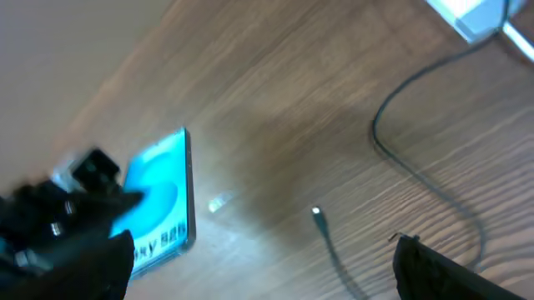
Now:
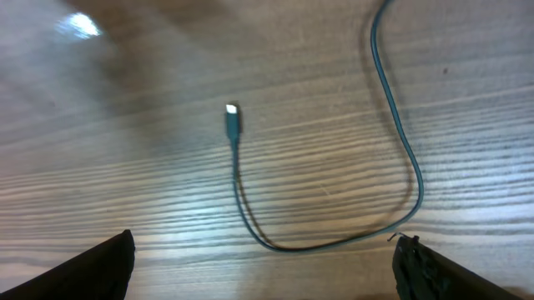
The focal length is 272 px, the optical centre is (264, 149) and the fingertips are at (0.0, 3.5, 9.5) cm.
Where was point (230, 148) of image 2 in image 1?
[323, 238]
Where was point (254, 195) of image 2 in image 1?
[353, 270]
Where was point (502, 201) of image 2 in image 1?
out of view
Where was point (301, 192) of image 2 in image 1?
[385, 256]
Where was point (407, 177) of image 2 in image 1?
[459, 216]
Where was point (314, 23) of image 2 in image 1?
[345, 146]
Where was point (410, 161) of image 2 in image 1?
[450, 203]
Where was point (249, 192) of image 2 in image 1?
[349, 269]
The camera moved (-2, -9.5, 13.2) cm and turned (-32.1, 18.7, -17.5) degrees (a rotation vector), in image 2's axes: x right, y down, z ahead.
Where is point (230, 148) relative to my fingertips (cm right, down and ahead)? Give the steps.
Match in image 1: (323, 238)
Lens distortion: small
Without the rotation = (323, 238) rotated by (32.1, -18.7, 17.5) degrees = (227, 82)
Disparity in y = 82 - 148 = -66 px
Pixels from centre = 82 - 149 = -67 px
Depth = (focal length * move down - pixels from centre * move ahead) / disparity = (272 * (-9.5) - (-67) * 13.2) / (-66) = (-2584 - (-884.4)) / (-66) = -1699.6 / (-66) = 25.8 cm
Right of the camera = (x - centre x) * depth / focal length = (230 - 264) * 25.8 / 272 = -3.2 cm
Down from the camera = (y - centre y) * depth / focal length = (148 - 149) * 25.8 / 272 = -0.1 cm
From the fingertips = (right, down, depth) - fingertips = (-3.2, -0.1, 25.8) - (0.0, 3.5, 9.5) = (-3.2, -3.6, 16.3) cm
Between the fingers? no
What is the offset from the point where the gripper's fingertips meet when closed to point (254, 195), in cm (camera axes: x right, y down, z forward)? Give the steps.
Match in image 1: (353, 270)
Lens distortion: small
Without the rotation = (353, 270) rotated by (32.1, -18.7, 17.5) degrees = (244, 115)
Disparity in y = 115 - 195 = -80 px
Pixels from centre = 115 - 149 = -34 px
Depth = (focal length * move down - pixels from centre * move ahead) / disparity = (272 * (-9.5) - (-34) * 13.2) / (-80) = (-2584 - (-448.8)) / (-80) = -2135.2 / (-80) = 26.7 cm
Right of the camera = (x - centre x) * depth / focal length = (254 - 264) * 26.7 / 272 = -1.0 cm
Down from the camera = (y - centre y) * depth / focal length = (195 - 149) * 26.7 / 272 = 4.5 cm
From the fingertips = (right, down, depth) - fingertips = (-1.0, 4.5, 26.7) - (0.0, 3.5, 9.5) = (-1.0, 1.0, 17.2) cm
Between the fingers? no
